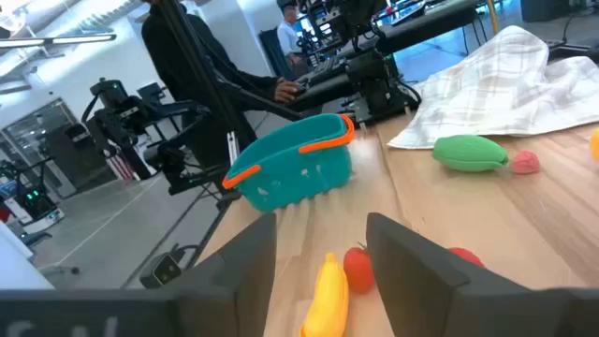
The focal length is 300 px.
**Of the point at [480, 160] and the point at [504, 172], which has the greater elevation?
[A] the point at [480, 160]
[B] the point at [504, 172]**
A

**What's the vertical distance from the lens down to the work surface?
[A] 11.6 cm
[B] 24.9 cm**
B

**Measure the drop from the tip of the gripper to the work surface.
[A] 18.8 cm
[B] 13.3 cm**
A

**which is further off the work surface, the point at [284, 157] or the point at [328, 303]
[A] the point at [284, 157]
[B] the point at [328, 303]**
A

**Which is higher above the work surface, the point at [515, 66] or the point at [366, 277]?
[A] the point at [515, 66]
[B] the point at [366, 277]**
A

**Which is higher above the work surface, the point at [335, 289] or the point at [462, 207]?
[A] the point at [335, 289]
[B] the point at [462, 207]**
A

